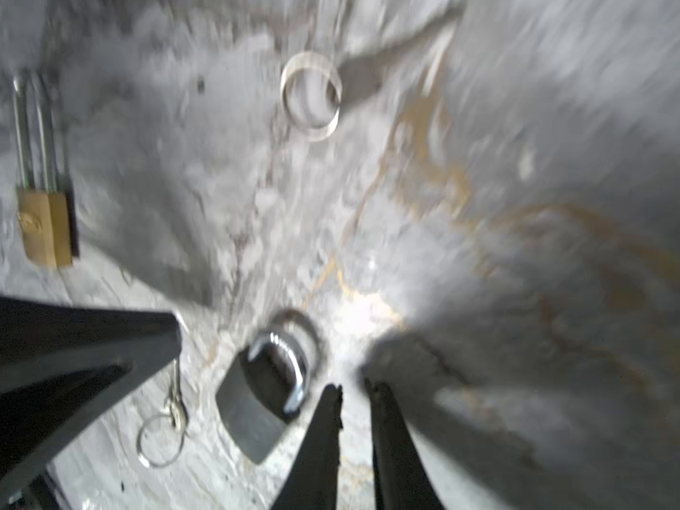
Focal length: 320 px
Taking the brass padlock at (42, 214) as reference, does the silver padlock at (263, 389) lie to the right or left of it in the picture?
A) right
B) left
A

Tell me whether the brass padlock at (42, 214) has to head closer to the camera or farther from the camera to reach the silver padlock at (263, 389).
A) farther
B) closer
B

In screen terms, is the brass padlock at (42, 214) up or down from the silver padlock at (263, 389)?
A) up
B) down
A

